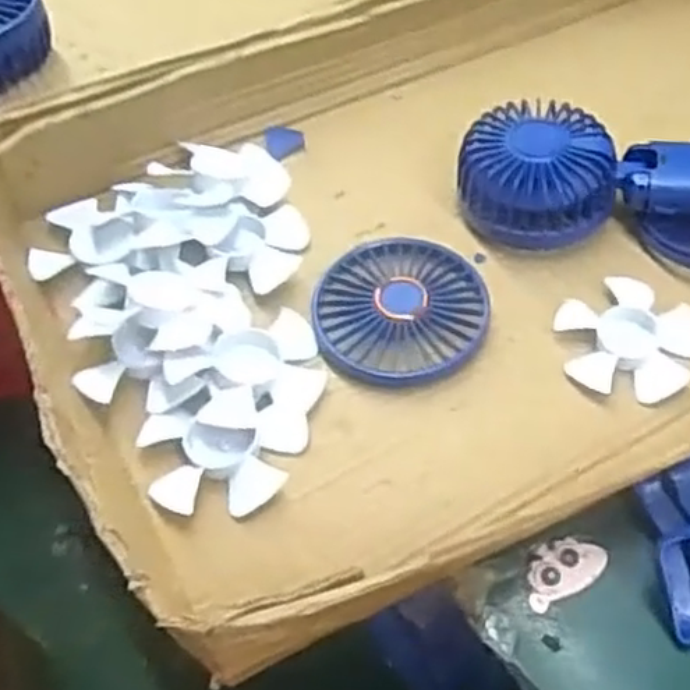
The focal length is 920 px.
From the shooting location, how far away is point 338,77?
0.56 meters

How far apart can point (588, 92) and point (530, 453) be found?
25.8 centimetres

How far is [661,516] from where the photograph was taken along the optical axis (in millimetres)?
401

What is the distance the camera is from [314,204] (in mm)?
513

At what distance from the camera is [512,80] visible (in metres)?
0.56

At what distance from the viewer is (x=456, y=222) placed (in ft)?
1.67

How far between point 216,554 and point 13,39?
344 millimetres

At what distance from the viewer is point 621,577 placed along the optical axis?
0.38 metres

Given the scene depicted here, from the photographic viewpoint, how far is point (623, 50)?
571mm

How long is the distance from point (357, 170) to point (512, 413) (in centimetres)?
18.0

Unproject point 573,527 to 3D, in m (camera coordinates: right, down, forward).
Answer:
(0.102, 0.081, 0.399)

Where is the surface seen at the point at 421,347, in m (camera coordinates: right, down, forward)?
(0.040, 0.001, 0.449)

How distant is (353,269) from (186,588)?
0.17 m

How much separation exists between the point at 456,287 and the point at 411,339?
38mm

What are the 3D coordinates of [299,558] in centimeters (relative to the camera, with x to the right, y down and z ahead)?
(-1.6, 9.0, 40.3)

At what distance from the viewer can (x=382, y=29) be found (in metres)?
0.55

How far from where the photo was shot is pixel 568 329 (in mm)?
450

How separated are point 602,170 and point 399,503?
0.20 meters
